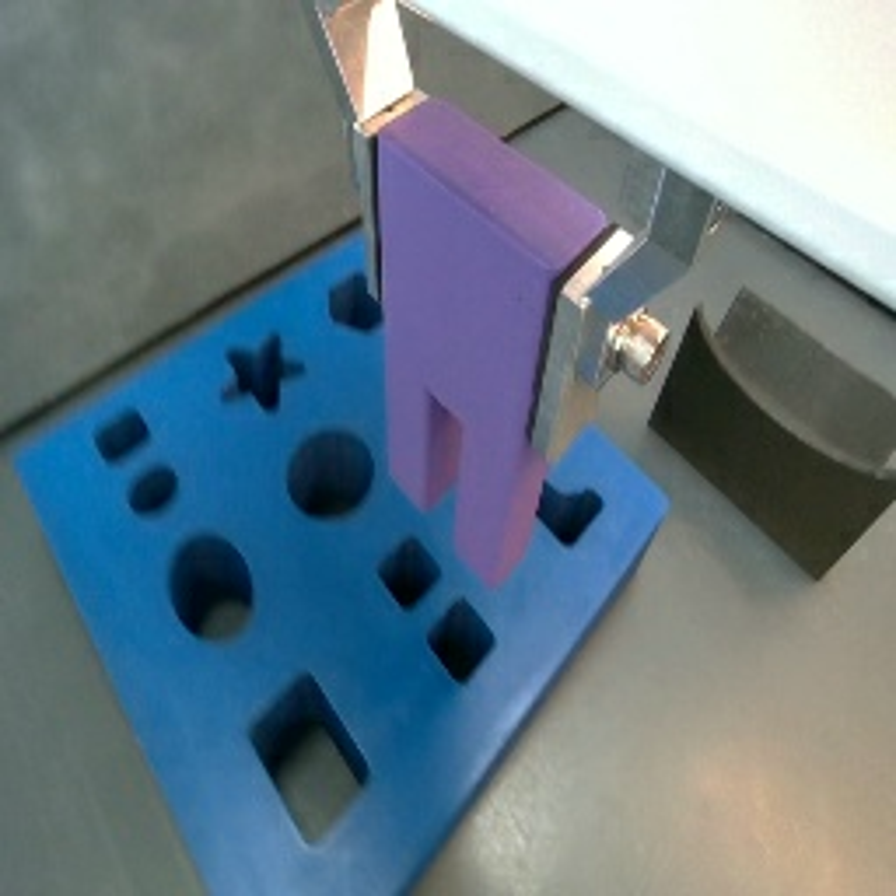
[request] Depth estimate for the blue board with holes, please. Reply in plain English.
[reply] Roughly 22.3 centimetres from the viewpoint.
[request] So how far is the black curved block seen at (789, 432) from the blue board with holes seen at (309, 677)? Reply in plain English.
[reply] About 26.4 centimetres, straight-line.
